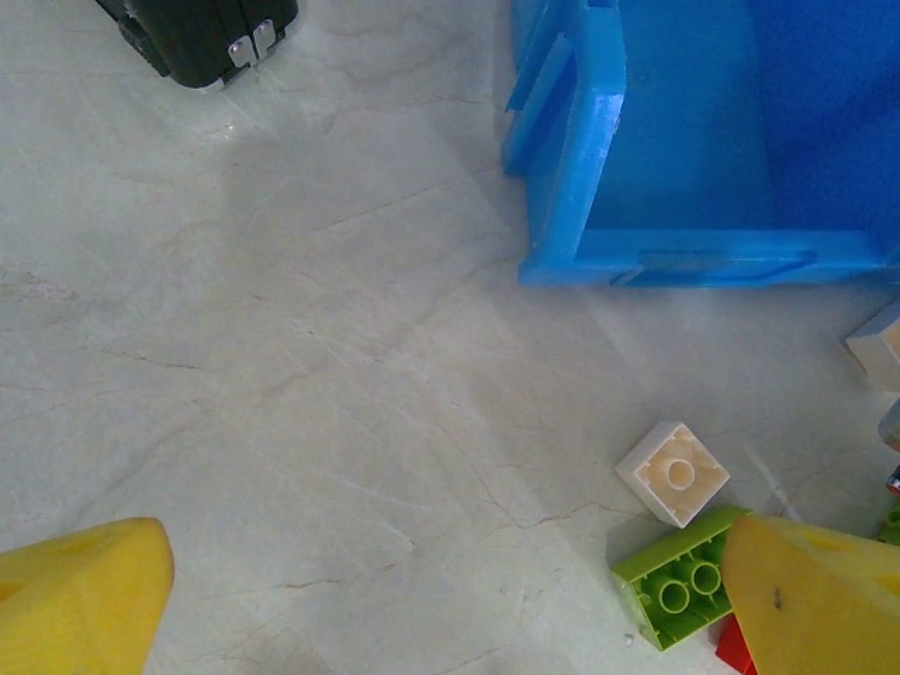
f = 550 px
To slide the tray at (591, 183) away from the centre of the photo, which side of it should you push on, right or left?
Left.
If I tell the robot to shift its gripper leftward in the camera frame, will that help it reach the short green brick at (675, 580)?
No.
